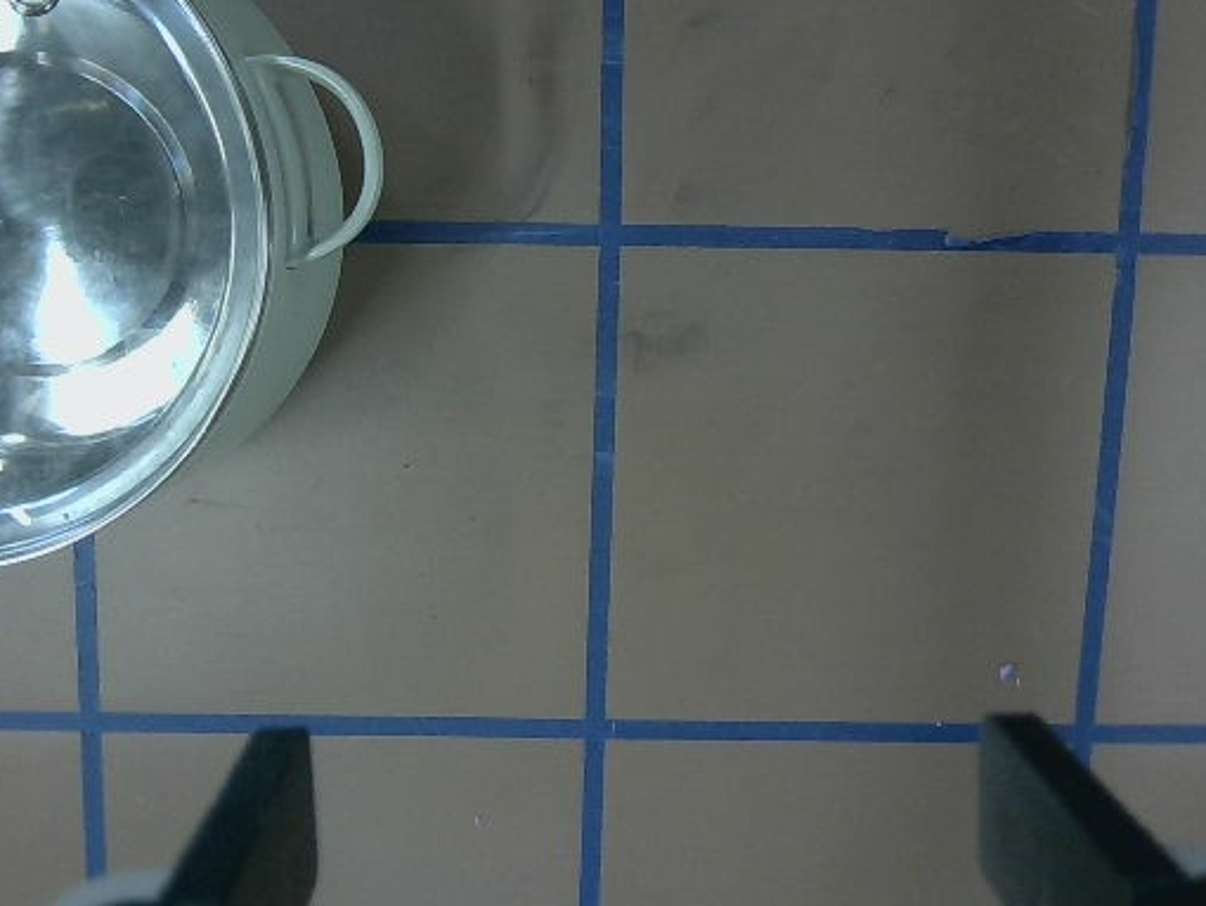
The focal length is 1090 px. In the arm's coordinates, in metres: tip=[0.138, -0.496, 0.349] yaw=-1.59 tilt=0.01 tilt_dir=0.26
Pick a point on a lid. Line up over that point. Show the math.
Lid: at (29, 221)
Spot straight below the gripper: (588, 403)
Error right in the picture ≈ -0.217 m
Error up in the picture ≈ 0.087 m
Picture right, in the arm's axes = (cos(yaw), sin(yaw)) = (cos(-1.59), sin(-1.59)) = (-0.019, -1.000)
Picture up, in the arm's axes = (-sin(yaw), cos(yaw)) = (1.000, -0.019)
Move = error right × picture right + error up × picture up = -0.217 × (-0.019, -1.000) + 0.087 × (1.000, -0.019) = (0.091, 0.215) m
Goal = tip + move = (0.138, -0.496) + (0.091, 0.215) = (0.229, -0.281) m
Distance to move = √(0.091² + 0.215²) = 0.233 m
Already lined up (within 0.02 m)? 0.233 ≥ 0.02, so no
